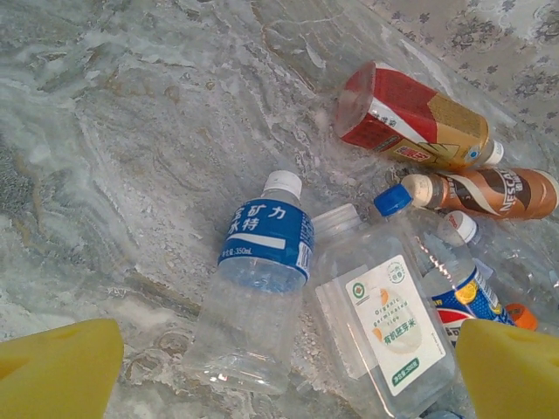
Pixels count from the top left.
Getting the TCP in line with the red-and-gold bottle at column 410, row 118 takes 10.6 centimeters right and 1.6 centimeters up.
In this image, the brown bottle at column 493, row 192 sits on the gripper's right.
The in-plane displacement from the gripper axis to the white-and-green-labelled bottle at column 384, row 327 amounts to 7.2 centimeters right and 11.7 centimeters down.
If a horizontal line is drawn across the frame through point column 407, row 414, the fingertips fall above it.
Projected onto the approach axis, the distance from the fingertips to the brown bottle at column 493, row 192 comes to 24.1 centimeters.
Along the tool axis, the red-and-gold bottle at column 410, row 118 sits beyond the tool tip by 23.5 centimeters.
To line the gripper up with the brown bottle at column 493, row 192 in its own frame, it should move 20.1 centimeters right and 5.6 centimeters down.
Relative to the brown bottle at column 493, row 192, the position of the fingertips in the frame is lower.
